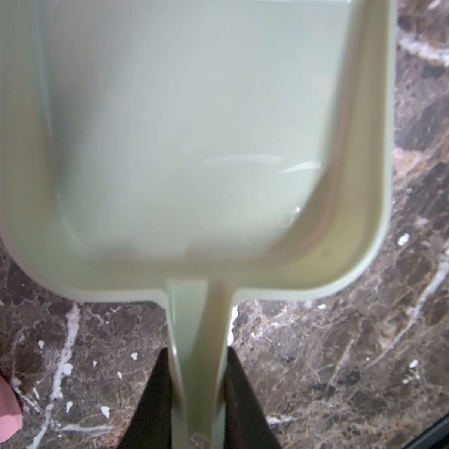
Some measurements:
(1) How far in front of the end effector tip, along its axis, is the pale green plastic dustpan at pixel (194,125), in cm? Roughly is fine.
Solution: 4
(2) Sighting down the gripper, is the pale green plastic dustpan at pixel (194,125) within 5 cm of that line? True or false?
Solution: False.
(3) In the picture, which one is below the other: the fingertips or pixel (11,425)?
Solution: Pixel (11,425).
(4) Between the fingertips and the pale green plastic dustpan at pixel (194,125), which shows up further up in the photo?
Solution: The pale green plastic dustpan at pixel (194,125).
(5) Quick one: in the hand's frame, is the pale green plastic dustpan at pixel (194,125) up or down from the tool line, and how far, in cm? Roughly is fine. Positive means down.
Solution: -7
